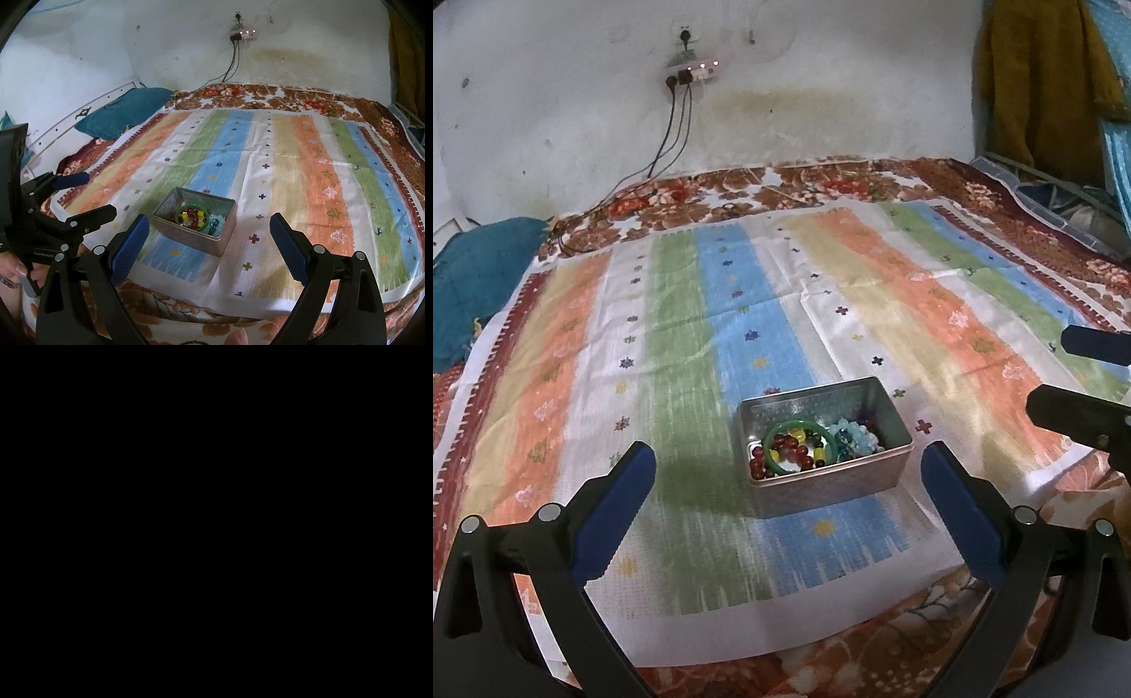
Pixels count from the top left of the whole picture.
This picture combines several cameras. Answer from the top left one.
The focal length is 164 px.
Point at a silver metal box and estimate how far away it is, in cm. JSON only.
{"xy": [226, 228], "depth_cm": 27.0}
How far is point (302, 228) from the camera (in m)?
0.29
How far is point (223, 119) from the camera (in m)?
0.74
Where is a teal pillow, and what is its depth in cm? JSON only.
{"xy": [125, 114], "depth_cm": 82.7}
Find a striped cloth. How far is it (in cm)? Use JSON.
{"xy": [305, 164], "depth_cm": 43.3}
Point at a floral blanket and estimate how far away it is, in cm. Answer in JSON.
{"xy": [265, 95], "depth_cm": 89.5}
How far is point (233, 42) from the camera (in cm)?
78.2
